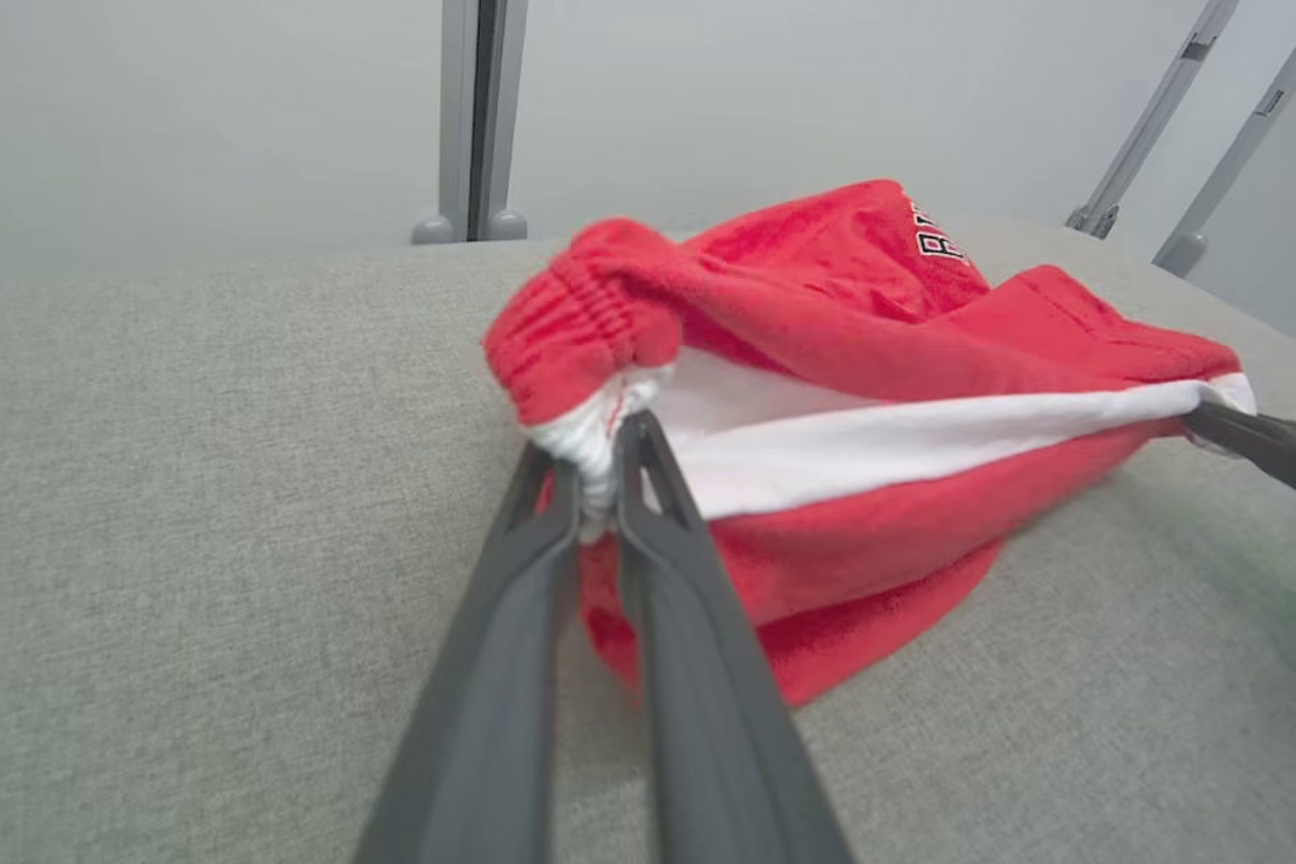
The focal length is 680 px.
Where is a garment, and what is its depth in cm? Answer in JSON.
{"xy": [896, 402], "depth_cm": 15.7}
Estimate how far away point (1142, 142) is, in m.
1.06
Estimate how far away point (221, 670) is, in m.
0.16
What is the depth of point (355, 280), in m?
0.32
